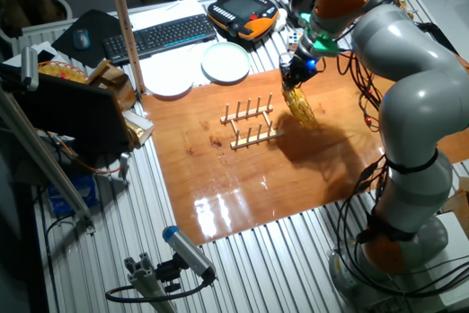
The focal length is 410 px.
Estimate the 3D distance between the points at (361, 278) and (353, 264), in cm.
4.2
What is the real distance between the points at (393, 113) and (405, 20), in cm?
23.9
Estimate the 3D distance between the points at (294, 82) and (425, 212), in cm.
58.7
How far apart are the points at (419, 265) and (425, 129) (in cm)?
37.6
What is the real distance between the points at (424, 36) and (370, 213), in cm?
41.9
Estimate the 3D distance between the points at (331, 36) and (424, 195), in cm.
48.3
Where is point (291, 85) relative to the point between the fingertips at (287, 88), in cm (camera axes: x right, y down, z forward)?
1.4, -0.7, -0.8
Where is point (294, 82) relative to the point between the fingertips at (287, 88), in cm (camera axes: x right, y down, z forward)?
2.1, -1.6, -2.4
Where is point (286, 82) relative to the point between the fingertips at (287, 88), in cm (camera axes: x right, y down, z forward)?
-0.6, -1.4, -3.7
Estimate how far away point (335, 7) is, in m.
1.00
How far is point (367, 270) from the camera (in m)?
0.99
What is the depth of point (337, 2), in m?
0.99
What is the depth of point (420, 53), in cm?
83.0
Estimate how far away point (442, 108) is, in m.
0.74
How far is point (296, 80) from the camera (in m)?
1.28
